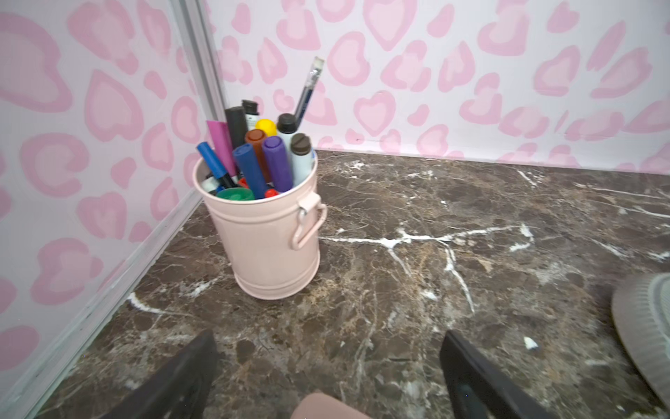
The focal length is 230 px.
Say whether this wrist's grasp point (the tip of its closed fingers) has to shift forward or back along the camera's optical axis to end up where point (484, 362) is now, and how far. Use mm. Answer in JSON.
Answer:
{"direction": "back", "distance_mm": 21}

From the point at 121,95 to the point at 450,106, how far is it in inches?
18.80

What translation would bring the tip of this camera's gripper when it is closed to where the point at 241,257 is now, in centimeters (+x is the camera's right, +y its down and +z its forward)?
(-6.8, -1.4, 9.7)

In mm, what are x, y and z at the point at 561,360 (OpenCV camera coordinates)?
(191, 113, 188)

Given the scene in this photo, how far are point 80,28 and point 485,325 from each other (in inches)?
18.90

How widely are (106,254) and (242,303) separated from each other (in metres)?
0.20

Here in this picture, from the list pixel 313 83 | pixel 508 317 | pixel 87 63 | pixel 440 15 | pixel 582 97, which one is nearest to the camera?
pixel 313 83

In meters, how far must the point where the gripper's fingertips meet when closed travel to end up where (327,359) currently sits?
0.11

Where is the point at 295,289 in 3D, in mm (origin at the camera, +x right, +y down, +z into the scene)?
(-29, 73, 227)

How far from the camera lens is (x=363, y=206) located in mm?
323

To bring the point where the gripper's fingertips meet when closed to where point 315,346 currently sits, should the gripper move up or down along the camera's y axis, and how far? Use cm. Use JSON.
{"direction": "down", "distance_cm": 5.6}

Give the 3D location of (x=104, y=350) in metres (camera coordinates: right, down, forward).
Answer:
(-0.184, 0.110, 0.195)

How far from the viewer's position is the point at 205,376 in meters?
0.09

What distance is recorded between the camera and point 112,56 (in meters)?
0.27

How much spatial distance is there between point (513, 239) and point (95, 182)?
49.0cm

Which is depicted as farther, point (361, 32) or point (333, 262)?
point (361, 32)

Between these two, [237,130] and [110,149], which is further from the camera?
[110,149]

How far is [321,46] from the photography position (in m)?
0.38

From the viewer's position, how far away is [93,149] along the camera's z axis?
0.26m

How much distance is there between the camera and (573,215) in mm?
309

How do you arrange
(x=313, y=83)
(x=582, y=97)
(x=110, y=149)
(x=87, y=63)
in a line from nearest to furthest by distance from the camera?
(x=313, y=83) → (x=87, y=63) → (x=110, y=149) → (x=582, y=97)

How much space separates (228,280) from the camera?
24.0cm

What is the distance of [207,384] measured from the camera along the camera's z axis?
88mm

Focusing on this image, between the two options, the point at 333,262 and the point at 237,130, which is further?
the point at 333,262

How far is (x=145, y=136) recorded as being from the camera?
1.054ft

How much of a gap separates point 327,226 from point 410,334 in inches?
5.59

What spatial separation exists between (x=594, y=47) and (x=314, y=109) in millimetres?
414
